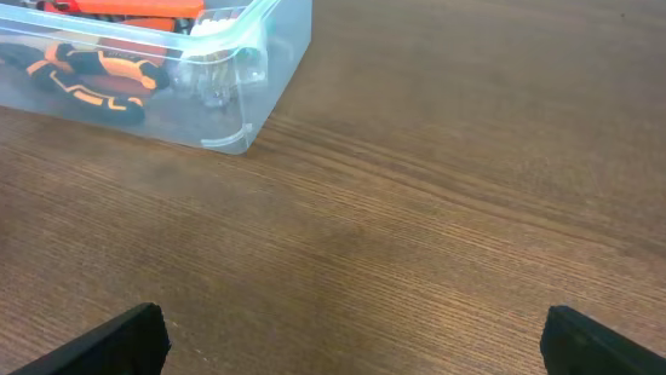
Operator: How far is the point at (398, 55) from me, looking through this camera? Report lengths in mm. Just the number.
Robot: 371
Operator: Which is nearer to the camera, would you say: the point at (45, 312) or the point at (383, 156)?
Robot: point at (45, 312)
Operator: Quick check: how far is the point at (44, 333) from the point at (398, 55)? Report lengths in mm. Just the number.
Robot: 335
